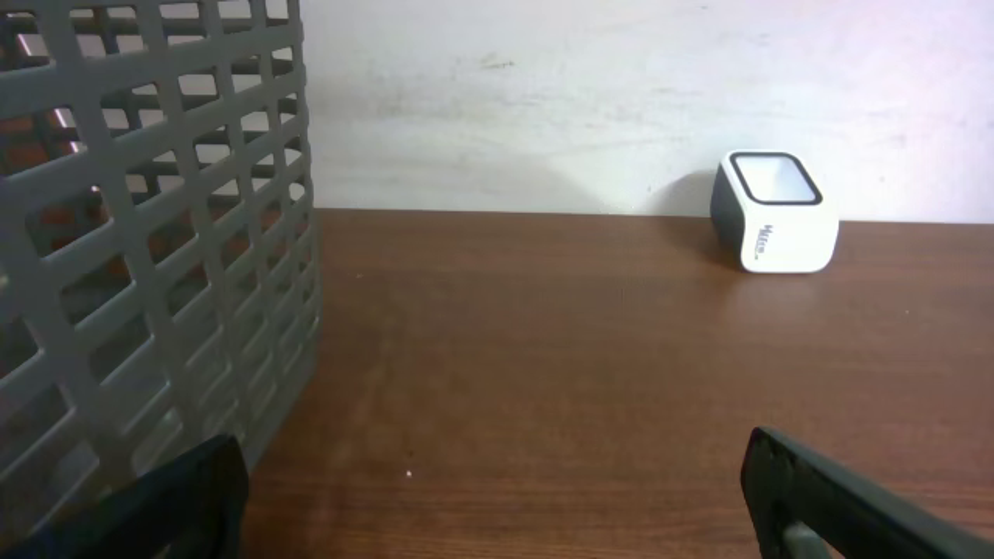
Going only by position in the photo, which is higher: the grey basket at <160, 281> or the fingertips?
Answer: The grey basket at <160, 281>.
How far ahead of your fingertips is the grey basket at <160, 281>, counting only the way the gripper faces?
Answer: About 0.090m.
